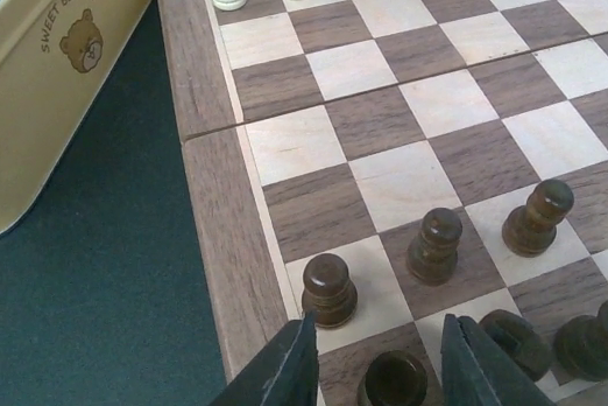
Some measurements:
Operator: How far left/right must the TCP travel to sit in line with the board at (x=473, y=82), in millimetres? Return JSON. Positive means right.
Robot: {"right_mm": 38}
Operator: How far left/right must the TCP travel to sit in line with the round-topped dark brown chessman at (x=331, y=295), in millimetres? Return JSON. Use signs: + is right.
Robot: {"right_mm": -12}
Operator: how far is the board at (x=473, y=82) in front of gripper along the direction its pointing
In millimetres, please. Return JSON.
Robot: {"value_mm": 112}
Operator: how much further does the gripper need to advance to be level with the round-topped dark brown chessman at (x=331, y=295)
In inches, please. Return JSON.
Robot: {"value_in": 0.7}
